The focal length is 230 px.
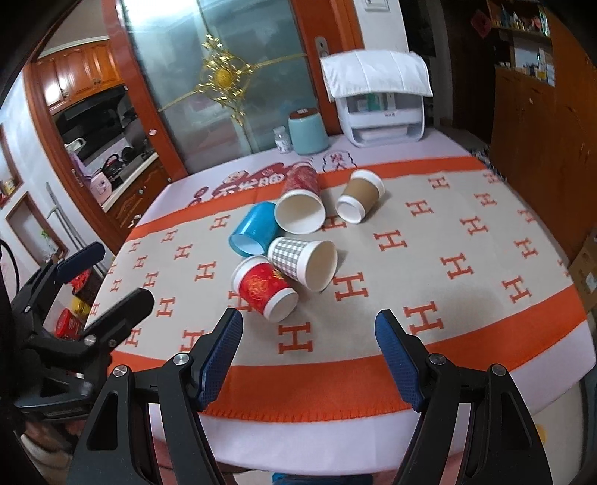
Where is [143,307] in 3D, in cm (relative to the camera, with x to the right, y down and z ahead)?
(-10.7, 3.3, 11.7)

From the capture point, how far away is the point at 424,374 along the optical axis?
7.0 cm

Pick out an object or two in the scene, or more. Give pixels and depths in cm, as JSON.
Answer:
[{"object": "brown cup", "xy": [360, 196], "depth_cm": 39.7}, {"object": "teal canister", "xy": [308, 133], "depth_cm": 63.3}, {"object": "tall red cup", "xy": [300, 203], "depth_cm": 41.4}, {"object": "white appliance", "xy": [381, 108], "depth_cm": 56.7}, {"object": "blue cup", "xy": [254, 228], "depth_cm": 39.7}, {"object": "small bottle", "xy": [283, 140], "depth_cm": 71.9}]

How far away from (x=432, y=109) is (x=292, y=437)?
11.493ft

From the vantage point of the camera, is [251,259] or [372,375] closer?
[372,375]

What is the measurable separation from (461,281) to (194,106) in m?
1.01

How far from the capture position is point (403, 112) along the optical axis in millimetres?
547

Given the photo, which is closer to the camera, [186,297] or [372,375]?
[372,375]

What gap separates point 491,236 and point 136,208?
2086 millimetres

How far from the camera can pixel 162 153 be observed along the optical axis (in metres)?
0.79

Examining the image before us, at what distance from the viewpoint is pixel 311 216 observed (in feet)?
1.41

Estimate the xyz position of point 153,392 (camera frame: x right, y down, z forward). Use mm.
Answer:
(-60, 53, 62)

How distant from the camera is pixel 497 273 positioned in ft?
0.93

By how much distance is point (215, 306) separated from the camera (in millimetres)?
372

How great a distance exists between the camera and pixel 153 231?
62.5 centimetres

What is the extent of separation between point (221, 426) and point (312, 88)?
0.97m

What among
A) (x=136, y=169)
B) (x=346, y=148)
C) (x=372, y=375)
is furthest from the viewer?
(x=136, y=169)

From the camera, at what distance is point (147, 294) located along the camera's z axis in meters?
0.12
